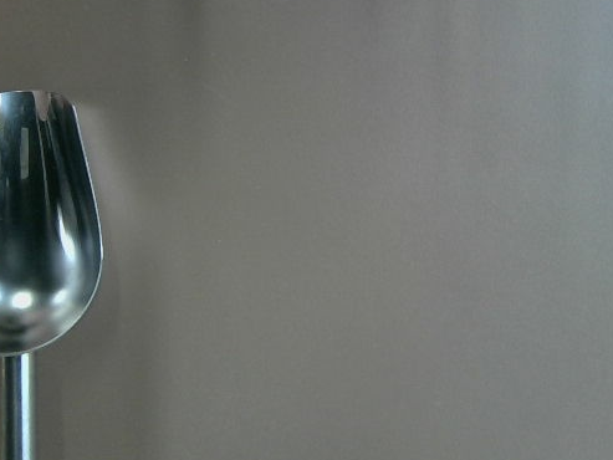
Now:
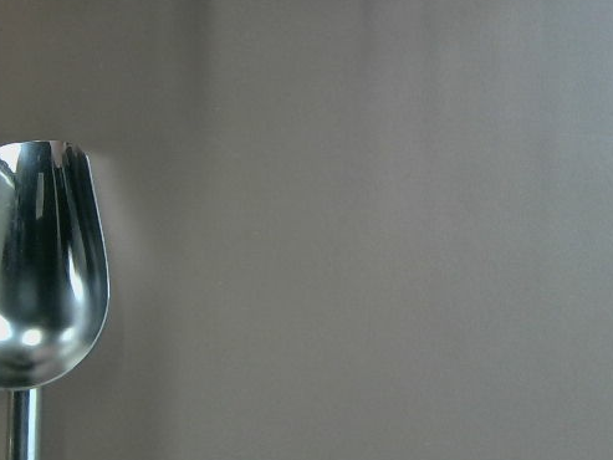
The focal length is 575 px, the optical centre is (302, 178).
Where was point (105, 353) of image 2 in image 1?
[100, 316]
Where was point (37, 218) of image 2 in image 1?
[23, 176]
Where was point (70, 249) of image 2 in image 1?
[59, 207]
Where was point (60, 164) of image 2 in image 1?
[45, 117]
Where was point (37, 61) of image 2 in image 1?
[16, 3]
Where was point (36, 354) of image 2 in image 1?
[27, 318]
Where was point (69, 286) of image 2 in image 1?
[59, 246]
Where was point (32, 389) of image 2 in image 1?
[24, 354]
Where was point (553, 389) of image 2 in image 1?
[570, 346]
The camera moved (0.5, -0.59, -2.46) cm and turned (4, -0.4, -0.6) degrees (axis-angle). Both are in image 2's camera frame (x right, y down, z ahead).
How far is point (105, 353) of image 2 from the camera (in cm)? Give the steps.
In image 1: (100, 316)
Lens distortion: small
Without the rotation = (100, 316) rotated by (-4, 0.4, 0.6) degrees = (99, 357)
Parallax in x = 99 - 105 = -6 px, too small to triangulate
Depth by eye ≈ 36.8 cm
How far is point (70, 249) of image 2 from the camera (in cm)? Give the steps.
In image 1: (59, 207)
Lens distortion: small
Without the rotation = (59, 207) rotated by (-4, 0.4, 0.6) degrees = (62, 245)
Parallax in x = 62 - 70 = -8 px, too small to triangulate
Depth by eye ≈ 34.5 cm
